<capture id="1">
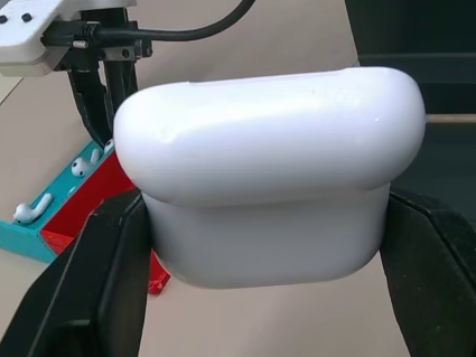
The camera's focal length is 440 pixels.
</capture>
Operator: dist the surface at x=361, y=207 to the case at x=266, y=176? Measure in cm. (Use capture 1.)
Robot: 2.3 centimetres.
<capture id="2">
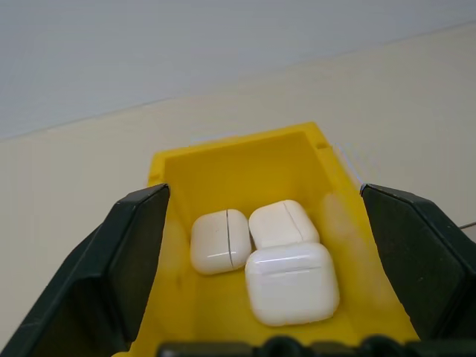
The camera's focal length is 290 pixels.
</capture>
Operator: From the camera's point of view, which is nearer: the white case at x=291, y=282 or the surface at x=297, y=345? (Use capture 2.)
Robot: The surface at x=297, y=345.
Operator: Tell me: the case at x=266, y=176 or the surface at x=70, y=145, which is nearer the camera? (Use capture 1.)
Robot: The case at x=266, y=176.
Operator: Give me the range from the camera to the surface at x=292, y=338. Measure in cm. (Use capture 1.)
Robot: 19.9 centimetres.
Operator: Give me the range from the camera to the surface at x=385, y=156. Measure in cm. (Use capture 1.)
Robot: 7.2 centimetres.
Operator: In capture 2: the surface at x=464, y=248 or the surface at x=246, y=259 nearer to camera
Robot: The surface at x=464, y=248.
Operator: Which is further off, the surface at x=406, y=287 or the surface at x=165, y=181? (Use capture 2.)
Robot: The surface at x=165, y=181.
